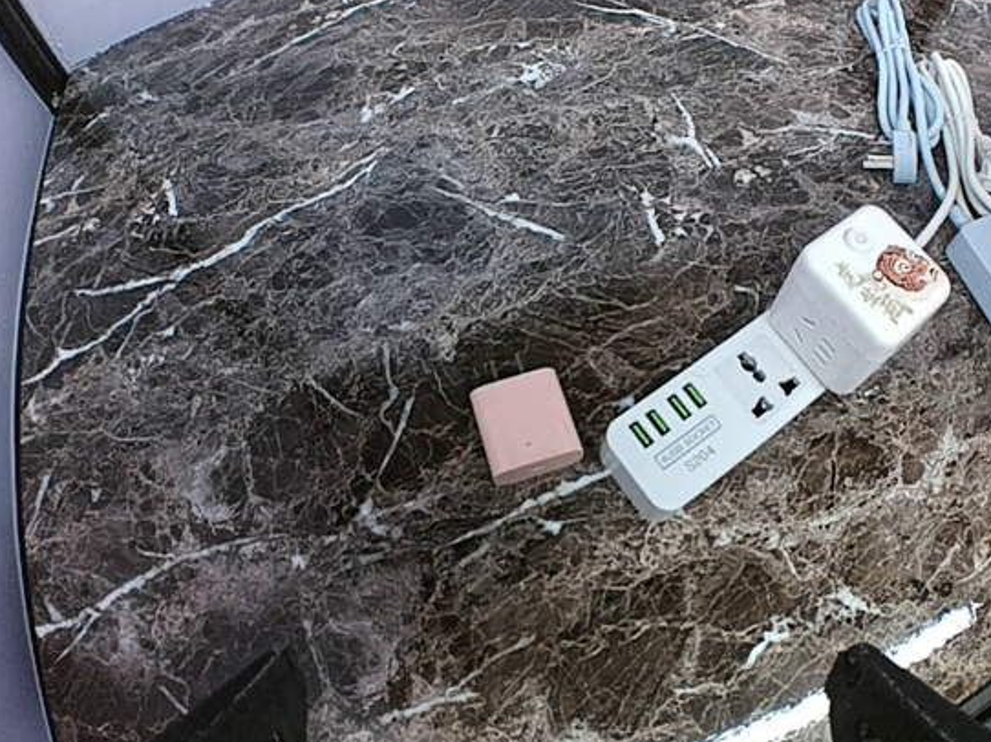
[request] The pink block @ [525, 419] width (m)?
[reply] I'd estimate 0.040 m.
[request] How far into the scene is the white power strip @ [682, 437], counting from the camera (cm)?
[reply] About 27.2 cm from the camera.
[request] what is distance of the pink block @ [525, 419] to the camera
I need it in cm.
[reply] Maybe 27.9 cm.
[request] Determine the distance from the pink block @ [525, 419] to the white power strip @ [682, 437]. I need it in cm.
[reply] ~7.0 cm
